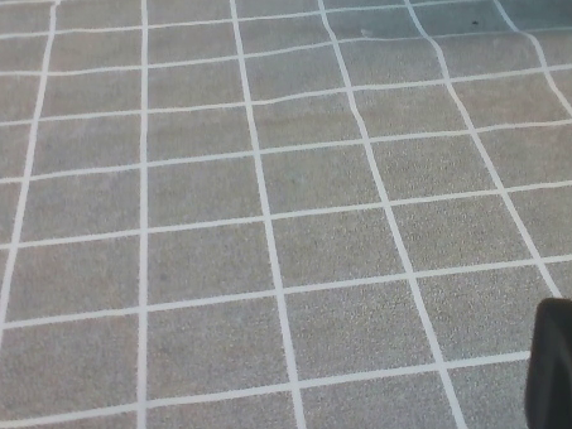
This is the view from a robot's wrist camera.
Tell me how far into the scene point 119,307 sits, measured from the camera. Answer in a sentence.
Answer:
Point 119,307 is at a depth of 272 millimetres.
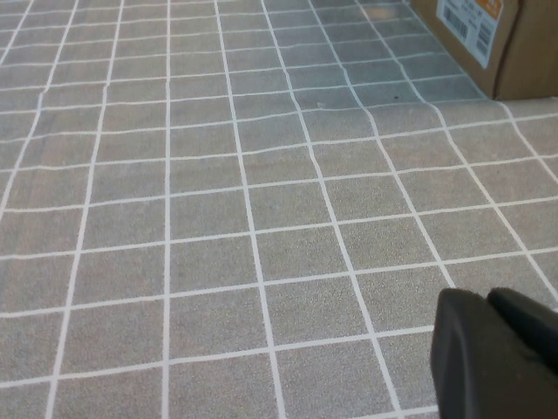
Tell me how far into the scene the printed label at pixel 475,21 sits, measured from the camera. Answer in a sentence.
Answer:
The printed label at pixel 475,21 is at a depth of 410 millimetres.
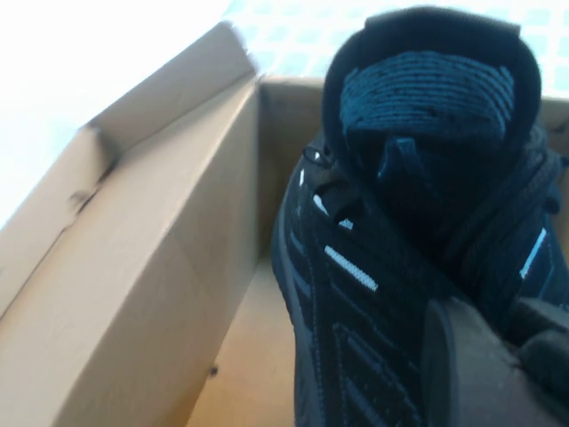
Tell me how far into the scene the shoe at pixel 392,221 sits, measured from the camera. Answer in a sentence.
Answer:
The shoe at pixel 392,221 is at a depth of 129 millimetres.
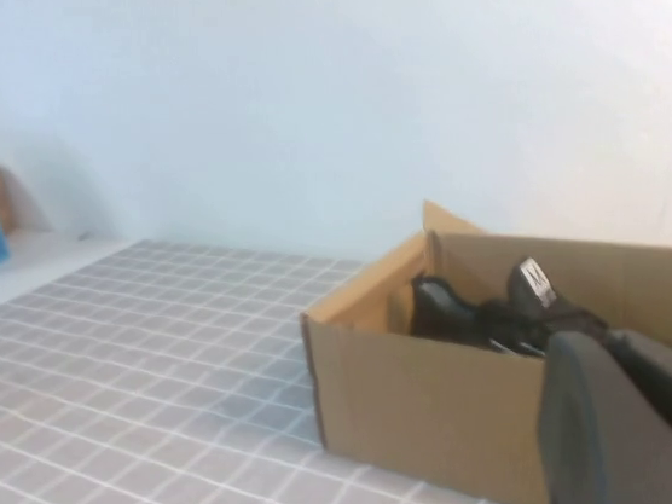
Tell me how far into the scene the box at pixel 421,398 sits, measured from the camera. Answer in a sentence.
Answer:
The box at pixel 421,398 is at a depth of 533 millimetres.
